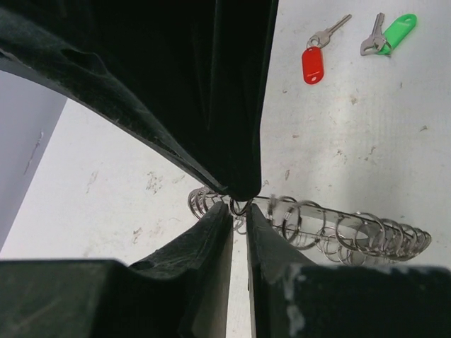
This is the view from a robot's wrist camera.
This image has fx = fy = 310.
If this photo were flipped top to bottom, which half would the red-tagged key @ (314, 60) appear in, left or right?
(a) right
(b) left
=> a
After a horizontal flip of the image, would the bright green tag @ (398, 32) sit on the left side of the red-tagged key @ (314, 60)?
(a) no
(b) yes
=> b
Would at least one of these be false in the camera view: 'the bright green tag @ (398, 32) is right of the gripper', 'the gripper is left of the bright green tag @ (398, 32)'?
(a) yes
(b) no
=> b
